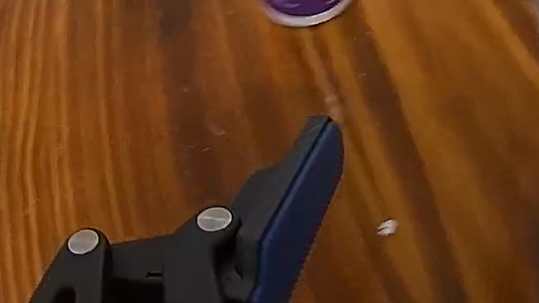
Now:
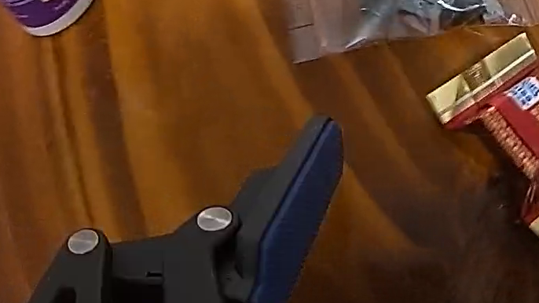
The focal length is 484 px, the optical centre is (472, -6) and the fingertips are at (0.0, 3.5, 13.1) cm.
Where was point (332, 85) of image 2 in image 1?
out of view
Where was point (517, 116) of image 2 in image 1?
out of view
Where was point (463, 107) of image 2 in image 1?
out of view
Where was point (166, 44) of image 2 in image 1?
[433, 40]
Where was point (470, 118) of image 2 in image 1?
out of view
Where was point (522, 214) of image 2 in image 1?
out of view
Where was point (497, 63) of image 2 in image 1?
out of view
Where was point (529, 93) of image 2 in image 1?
out of view
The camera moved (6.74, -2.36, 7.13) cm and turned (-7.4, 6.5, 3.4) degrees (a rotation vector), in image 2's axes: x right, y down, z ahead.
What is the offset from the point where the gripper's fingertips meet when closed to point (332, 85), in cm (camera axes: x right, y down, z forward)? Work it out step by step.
Match in image 1: out of view, so can't triangulate
Depth by eye ≈ 15.4 cm
Right of the camera ≈ -4.6 cm
Down from the camera ≈ 3.0 cm
From the fingertips = (right, down, depth) - fingertips = (-4.6, 3.0, 15.4) - (0.0, 3.5, 13.1) = (-4.6, -0.5, 2.3) cm
Is that point where the fingertips would close? no
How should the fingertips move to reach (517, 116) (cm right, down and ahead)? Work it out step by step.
Match in image 1: out of view, so can't triangulate
Depth by eye ≈ 13.9 cm
Right of the camera = (x - centre x) × depth / focal length = (517 - 472) × 13.9 / 484 = 1.3 cm
Down from the camera = (y - centre y) × depth / focal length = (116 - (-6)) × 13.9 / 484 = 3.5 cm
From the fingertips = (right, down, depth) - fingertips = (1.3, 3.5, 13.9) - (0.0, 3.5, 13.1) = (1.3, 0.0, 0.8) cm
Is that point where the fingertips would close? maybe
